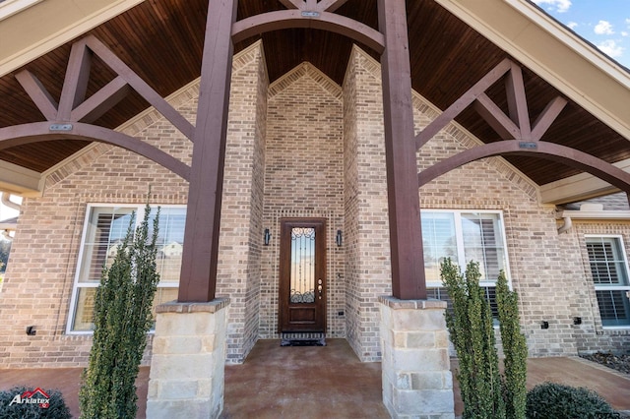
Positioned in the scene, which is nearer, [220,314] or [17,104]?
[220,314]

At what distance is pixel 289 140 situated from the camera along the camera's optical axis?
628 cm

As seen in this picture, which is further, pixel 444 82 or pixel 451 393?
pixel 444 82

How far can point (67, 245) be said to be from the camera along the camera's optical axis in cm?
471

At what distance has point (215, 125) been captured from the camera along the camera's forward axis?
2.86 meters

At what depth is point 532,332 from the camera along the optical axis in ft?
16.4

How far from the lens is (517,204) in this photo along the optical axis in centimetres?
543

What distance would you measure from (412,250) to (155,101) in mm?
2949

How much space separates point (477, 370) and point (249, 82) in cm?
532

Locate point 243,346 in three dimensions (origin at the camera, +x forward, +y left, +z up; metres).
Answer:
(4.45, 1.09, -2.09)

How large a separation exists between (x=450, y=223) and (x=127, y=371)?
5.14 m

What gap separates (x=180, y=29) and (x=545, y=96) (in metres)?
5.21

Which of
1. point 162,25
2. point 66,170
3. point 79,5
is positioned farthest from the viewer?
point 66,170

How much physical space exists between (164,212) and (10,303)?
8.33 ft

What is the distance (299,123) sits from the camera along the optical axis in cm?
638

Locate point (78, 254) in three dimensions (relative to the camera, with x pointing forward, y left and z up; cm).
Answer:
(474, 384, -73)

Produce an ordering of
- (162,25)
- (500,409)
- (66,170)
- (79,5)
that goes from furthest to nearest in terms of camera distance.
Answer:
(66,170) > (162,25) > (79,5) > (500,409)

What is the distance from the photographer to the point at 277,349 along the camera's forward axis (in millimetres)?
5008

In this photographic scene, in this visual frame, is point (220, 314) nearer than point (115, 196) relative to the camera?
Yes

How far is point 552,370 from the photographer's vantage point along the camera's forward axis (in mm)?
4344

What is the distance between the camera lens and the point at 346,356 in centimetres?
466

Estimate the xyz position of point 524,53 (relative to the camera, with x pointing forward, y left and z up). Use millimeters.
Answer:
(3529, -2527, 1885)

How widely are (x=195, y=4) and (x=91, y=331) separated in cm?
518
